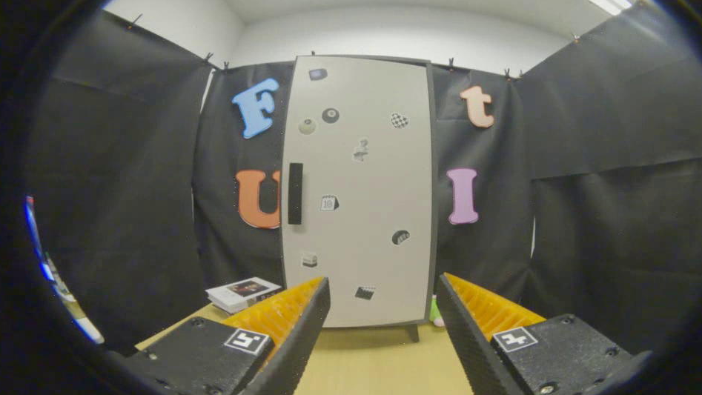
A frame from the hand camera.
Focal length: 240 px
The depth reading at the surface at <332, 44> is 48.4 inches.
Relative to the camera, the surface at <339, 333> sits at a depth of 26.8 inches.
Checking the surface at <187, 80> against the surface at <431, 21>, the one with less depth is the surface at <187, 80>.
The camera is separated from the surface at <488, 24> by 42.7 inches.
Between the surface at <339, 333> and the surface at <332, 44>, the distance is 66.4 inches.
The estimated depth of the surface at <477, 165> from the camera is 42.0 inches.
